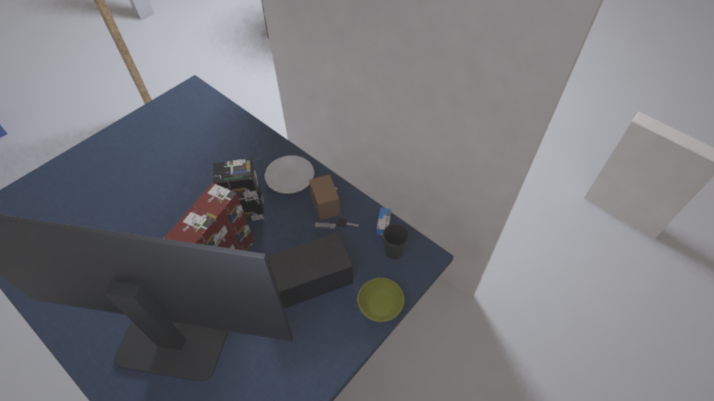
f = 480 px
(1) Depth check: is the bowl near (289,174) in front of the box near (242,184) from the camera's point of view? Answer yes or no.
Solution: no
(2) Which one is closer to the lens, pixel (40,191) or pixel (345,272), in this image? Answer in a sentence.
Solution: Pixel (345,272) is in front.
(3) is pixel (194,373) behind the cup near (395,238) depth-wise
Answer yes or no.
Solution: no
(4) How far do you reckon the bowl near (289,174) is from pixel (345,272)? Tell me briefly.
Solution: Approximately 15.3 inches.
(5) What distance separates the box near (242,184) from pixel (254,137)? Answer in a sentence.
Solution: That's roughly 13.4 inches.
